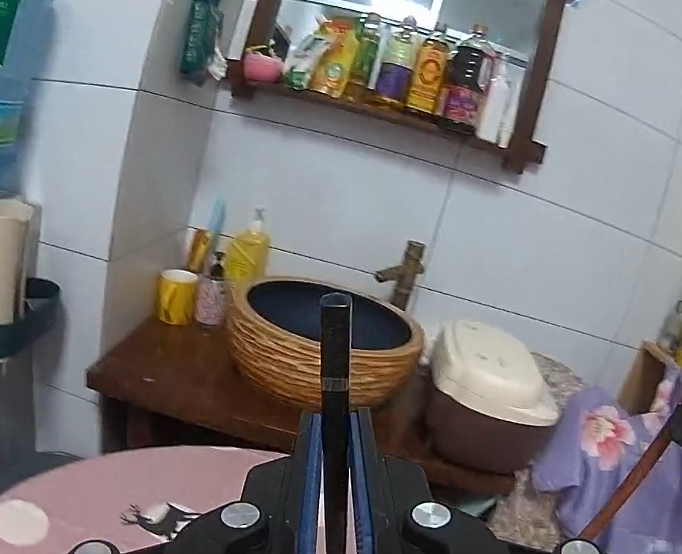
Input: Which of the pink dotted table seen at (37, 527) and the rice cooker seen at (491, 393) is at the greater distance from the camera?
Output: The rice cooker
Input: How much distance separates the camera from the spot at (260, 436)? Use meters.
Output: 0.749 m
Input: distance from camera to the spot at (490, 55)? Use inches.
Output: 36.9 in
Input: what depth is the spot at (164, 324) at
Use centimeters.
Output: 101.2 cm
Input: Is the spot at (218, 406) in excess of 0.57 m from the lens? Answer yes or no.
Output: Yes
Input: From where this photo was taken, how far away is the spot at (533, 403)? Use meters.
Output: 0.713 m
